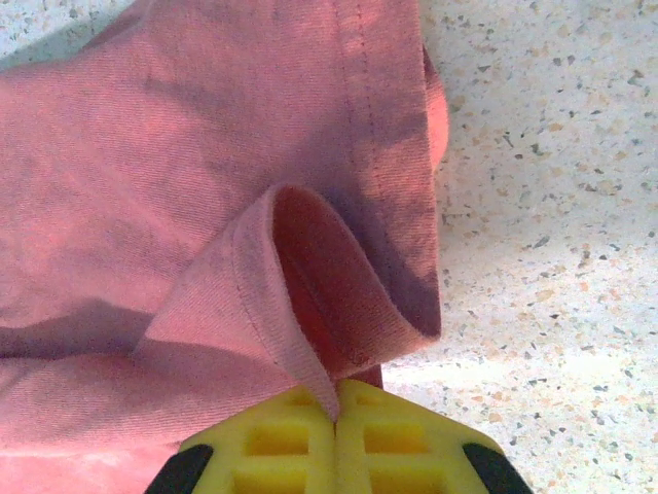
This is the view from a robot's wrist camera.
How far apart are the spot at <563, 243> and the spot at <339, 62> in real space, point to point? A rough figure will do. 8 cm
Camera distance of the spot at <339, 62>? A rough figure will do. 11 cm
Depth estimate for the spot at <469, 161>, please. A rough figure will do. 12 cm
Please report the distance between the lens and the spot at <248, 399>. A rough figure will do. 11 cm
